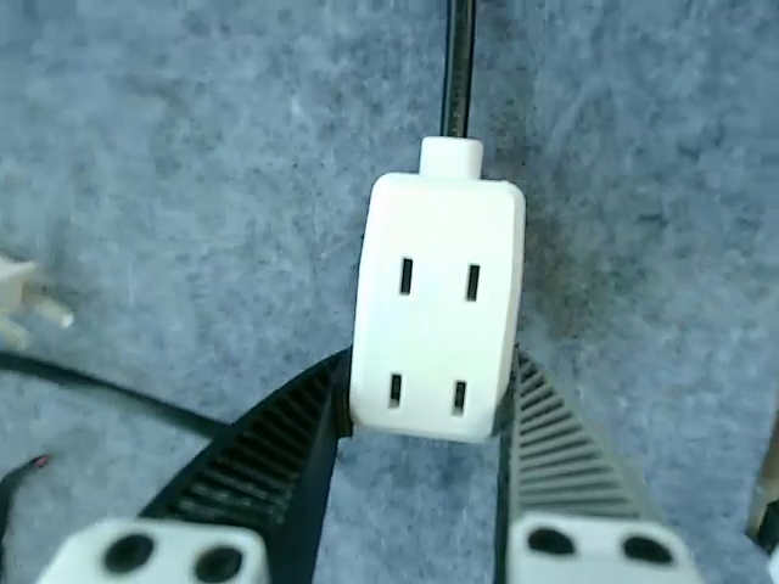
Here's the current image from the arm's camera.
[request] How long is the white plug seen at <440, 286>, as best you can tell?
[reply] 6.0 cm
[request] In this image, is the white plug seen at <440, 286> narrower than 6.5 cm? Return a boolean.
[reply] true
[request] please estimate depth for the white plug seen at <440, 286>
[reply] 10.8 cm
